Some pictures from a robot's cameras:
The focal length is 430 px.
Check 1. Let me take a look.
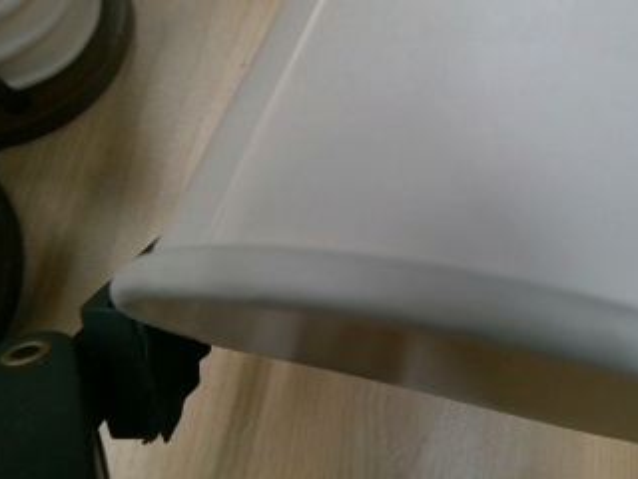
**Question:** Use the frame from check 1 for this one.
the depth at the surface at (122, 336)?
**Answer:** 73 mm.

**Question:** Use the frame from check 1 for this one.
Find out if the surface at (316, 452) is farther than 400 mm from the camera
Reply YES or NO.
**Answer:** NO.

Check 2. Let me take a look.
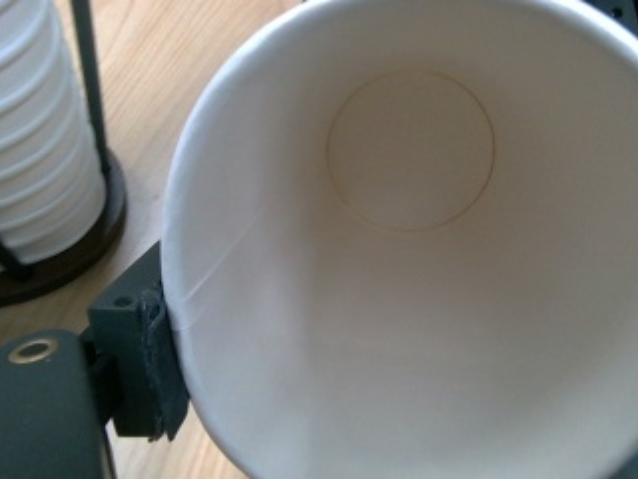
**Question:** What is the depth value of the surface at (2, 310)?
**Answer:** 196 mm.

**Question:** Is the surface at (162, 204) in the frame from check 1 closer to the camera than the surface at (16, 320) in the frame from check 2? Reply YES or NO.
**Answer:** YES.

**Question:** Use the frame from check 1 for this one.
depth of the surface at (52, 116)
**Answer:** 157 mm.

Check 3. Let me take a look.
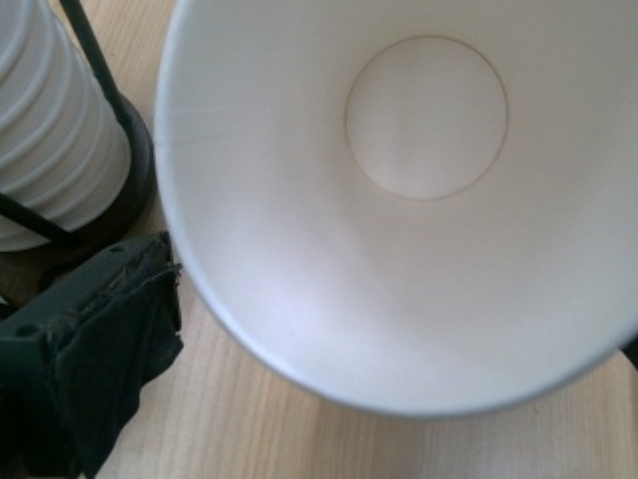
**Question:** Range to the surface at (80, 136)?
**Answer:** 171 mm.

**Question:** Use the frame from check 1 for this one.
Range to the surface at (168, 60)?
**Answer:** 174 mm.

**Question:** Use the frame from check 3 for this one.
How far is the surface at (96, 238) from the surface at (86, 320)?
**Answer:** 152 mm.

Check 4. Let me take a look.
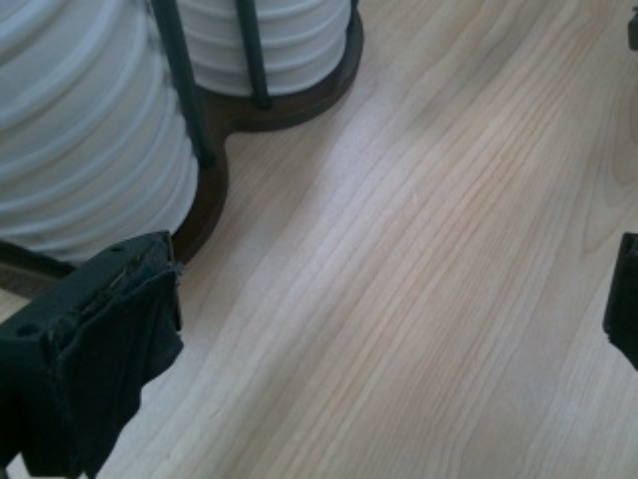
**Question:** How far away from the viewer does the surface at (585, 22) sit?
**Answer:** 245 mm.

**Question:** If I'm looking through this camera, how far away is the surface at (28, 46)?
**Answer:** 83 mm.

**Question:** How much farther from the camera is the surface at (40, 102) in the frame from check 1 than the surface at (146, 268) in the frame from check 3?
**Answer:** 73 mm.

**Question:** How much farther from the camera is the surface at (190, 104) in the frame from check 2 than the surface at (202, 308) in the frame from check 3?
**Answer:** 78 mm.

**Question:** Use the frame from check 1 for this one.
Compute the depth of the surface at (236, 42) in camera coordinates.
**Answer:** 180 mm.

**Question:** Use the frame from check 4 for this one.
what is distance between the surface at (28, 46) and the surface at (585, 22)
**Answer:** 282 mm.

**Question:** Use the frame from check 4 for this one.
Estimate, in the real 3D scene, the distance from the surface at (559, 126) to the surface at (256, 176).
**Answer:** 157 mm.

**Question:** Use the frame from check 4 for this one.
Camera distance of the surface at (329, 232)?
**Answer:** 188 mm.

